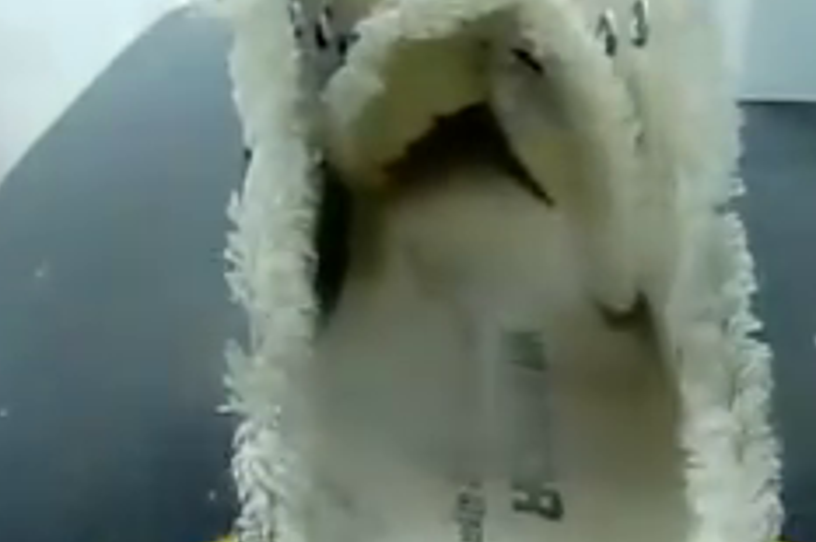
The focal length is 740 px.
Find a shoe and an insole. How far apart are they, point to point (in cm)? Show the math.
Shoe: pixel (499, 372), depth: about 13.5 cm
Insole: pixel (499, 480), depth: about 11.3 cm
Offset in the image plane: about 1.5 cm
Depth offset = 13.5 - 11.3 = 2.2 cm
Total distance = sqrt(offset in the image plane^2 + depth offset^2) = sqrt(1.5^2 + 2.2^2) = 2.7 cm
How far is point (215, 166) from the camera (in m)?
0.282
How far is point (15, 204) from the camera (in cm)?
25.8
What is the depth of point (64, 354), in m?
0.180
